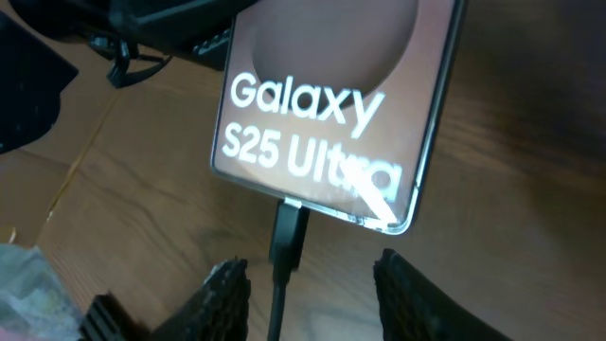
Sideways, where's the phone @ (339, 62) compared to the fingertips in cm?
1.2 cm to the right.
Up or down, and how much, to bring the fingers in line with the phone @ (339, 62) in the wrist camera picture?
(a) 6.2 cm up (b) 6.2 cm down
a
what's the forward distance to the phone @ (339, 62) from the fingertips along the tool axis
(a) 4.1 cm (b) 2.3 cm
b
